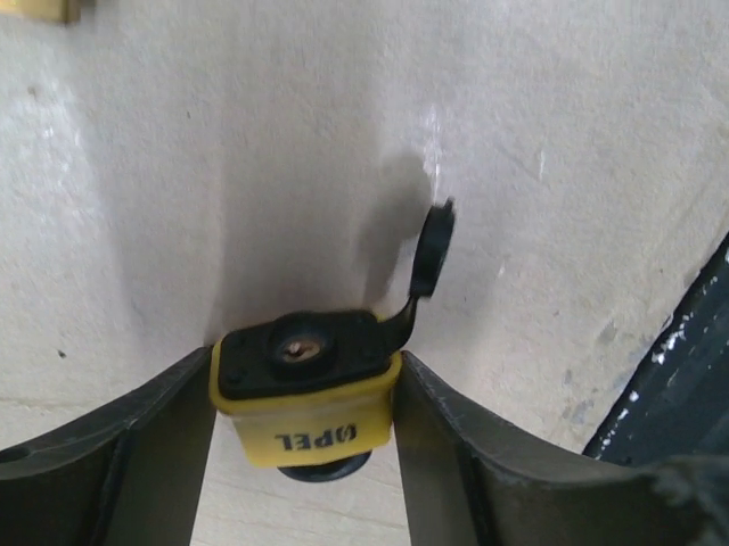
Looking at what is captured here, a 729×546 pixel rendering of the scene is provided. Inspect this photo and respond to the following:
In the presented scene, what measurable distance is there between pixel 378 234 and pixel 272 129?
0.129ft

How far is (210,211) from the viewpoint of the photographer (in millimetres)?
122

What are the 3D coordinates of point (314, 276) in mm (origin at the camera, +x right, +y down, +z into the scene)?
(-14, 1, 137)

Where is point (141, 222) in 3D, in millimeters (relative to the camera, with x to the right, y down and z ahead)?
(-57, -13, 121)

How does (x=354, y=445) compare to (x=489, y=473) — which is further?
(x=354, y=445)

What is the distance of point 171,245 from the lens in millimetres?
125

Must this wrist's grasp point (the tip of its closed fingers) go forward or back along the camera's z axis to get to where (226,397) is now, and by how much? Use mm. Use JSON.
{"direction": "back", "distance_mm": 25}

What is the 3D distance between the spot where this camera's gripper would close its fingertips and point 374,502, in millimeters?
87

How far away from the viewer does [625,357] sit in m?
0.17

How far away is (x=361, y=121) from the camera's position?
0.12 metres

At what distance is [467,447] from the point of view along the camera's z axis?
0.08 meters

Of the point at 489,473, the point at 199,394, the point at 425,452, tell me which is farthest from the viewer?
the point at 199,394

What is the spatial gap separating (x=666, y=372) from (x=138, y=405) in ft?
0.55

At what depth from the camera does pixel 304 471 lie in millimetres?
151

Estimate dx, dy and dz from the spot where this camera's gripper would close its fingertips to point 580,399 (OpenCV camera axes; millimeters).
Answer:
(96, 20, 33)

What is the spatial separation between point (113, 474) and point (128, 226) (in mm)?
70

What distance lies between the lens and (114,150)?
111mm

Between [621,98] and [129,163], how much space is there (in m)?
0.12

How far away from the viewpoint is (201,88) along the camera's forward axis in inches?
4.20

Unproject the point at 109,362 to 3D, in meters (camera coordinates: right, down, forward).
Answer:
(-0.077, 0.027, 0.142)

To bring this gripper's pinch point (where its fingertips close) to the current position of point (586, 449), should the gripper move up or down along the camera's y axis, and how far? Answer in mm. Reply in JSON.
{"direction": "down", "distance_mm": 44}

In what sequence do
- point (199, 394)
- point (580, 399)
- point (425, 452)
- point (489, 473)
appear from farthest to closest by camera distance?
point (580, 399)
point (199, 394)
point (425, 452)
point (489, 473)

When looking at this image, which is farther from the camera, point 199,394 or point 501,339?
point 501,339

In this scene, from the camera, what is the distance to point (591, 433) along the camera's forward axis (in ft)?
0.63

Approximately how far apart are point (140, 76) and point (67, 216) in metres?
0.04

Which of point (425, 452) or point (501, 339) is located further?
point (501, 339)
